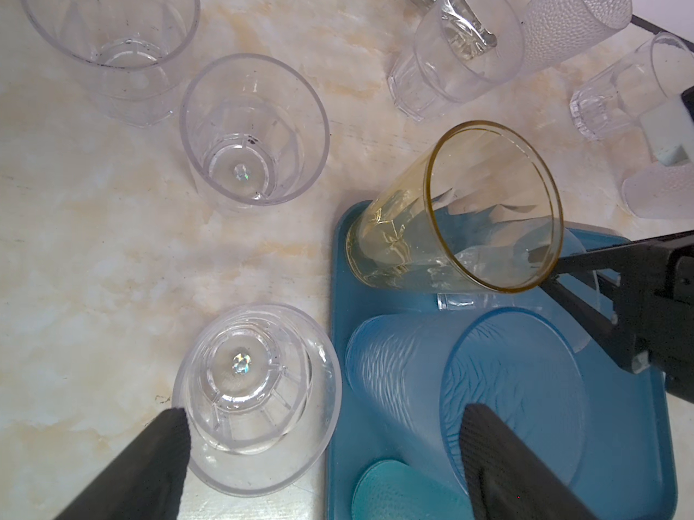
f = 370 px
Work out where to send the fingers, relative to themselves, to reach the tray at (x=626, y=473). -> right 300 mm / down 279 mm / forward 153 mm
